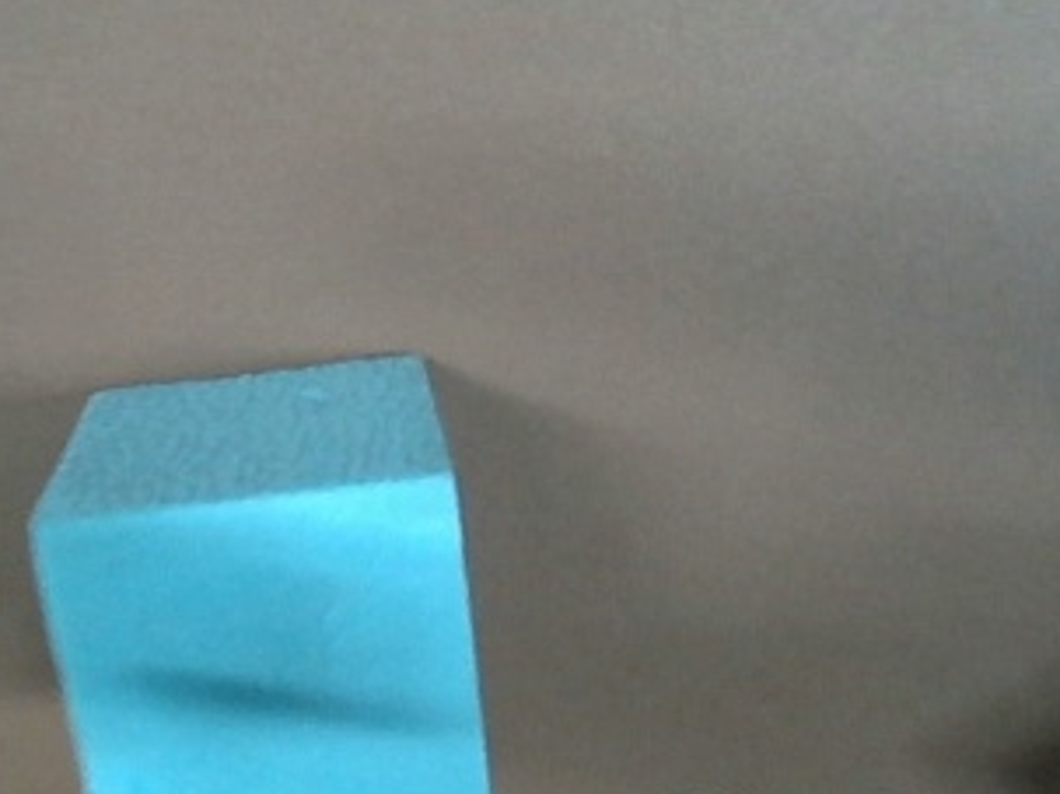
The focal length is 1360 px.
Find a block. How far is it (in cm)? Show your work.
Pixel: (250, 536)
Edges: (54, 647), (468, 600)
Size in the image = sqrt((468 - 54)**2 + (647 - 600)**2) = 417 px
Physical size ~ 5.8 cm
Depth = focal length * physical size / size in the image = 1360 * 5.8 / 417 = 18.9 cm
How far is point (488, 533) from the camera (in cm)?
25.0
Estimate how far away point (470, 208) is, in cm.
23.2
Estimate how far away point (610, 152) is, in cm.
23.0
